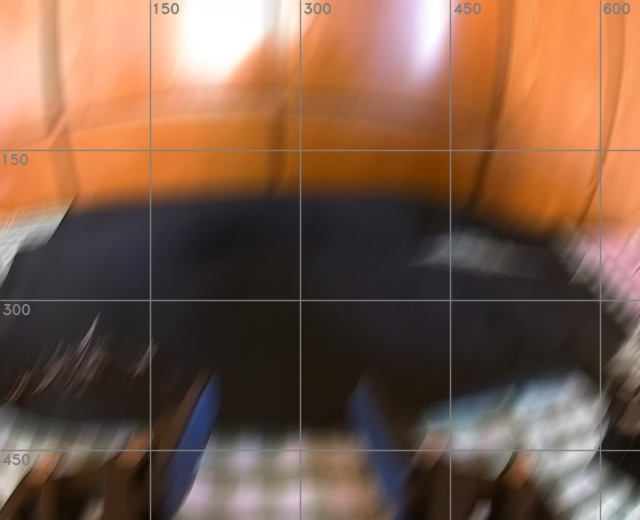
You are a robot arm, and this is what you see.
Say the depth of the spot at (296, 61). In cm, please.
41.2 centimetres
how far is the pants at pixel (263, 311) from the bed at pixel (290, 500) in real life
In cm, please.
15.9 centimetres
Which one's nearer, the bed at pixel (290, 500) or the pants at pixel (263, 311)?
the bed
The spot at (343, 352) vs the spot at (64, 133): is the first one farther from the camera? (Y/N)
N
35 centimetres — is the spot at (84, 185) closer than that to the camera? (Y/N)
N
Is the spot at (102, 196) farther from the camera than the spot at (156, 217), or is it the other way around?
the spot at (102, 196)
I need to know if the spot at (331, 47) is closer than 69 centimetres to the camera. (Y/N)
Y
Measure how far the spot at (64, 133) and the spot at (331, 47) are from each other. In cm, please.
47.2 centimetres
